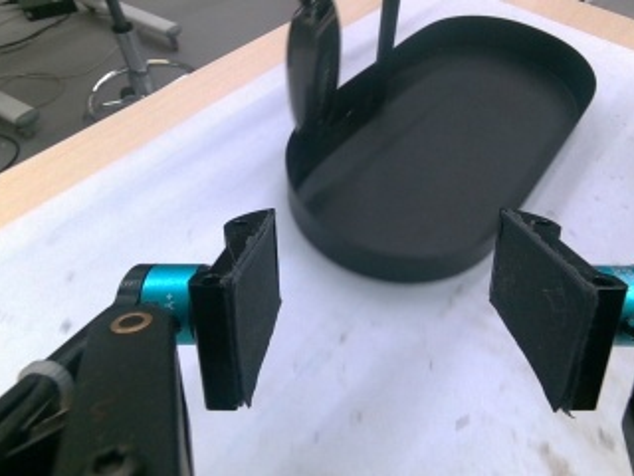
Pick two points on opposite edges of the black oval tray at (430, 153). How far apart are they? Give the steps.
Real size ≈ 15.3 cm
Opposite edges: (349, 82), (521, 201)
Size in the image = √((521 - 349)² + (201 - 82)²) = 209 px
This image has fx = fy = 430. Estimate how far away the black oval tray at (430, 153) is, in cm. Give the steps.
Depth = focal length × real size / size in the image = 430 × 15.3 / 209 = 31.5 cm
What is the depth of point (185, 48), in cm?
146.1
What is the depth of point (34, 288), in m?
0.24
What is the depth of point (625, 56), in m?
0.42
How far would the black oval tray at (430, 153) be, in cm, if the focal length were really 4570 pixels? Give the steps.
Depth = focal length × real size / size in the image = 4570 × 15.3 / 209 = 334.6 cm
